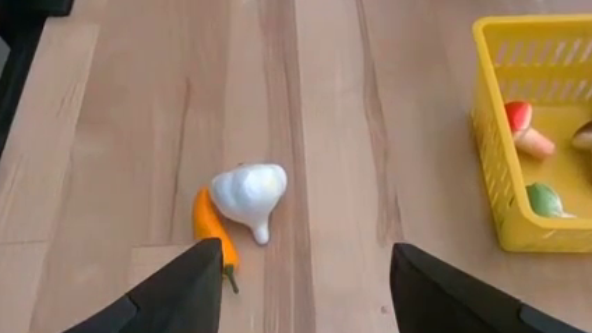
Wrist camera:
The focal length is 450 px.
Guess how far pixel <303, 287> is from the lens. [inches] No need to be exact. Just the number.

9

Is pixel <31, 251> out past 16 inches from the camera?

no

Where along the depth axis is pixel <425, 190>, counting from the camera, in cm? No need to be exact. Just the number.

25

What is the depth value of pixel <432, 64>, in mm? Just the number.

291

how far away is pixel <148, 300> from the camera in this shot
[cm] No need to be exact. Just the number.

7

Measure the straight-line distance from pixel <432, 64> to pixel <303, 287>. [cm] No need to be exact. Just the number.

16

